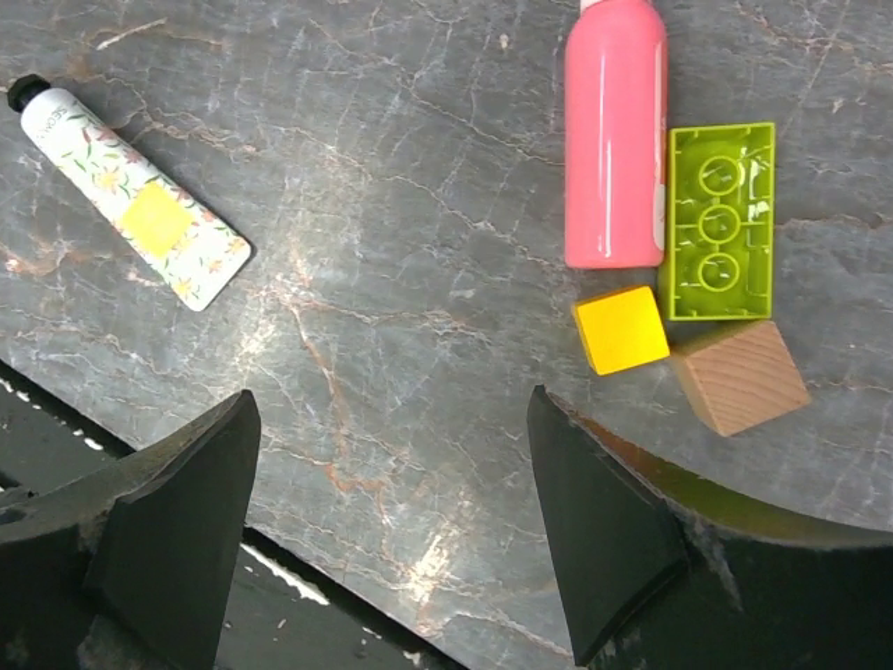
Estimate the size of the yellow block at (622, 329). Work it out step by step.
Actual size ≈ 2.6 cm
Opposite edges: (582, 341), (660, 318)
Size in the image = √((660 - 582)² + (341 - 318)²) = 81 px
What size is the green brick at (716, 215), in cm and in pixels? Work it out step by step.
Actual size ≈ 6.4 cm
Opposite edges: (714, 318), (718, 125)
Size in the image = √((718 - 714)² + (318 - 125)²) = 193 px
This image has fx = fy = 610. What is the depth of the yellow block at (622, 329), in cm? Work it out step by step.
Depth = focal length × actual size / size in the image = 610 × 2.6 / 81 = 19.6 cm
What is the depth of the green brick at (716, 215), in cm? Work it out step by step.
Depth = focal length × actual size / size in the image = 610 × 6.4 / 193 = 20.2 cm
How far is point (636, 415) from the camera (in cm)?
23.1
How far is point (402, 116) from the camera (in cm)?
23.6
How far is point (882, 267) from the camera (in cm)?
21.1
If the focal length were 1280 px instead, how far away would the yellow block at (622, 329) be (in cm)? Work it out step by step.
Depth = focal length × actual size / size in the image = 1280 × 2.6 / 81 = 41.1 cm
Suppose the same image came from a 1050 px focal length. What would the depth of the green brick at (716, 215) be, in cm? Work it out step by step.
Depth = focal length × actual size / size in the image = 1050 × 6.4 / 193 = 34.8 cm
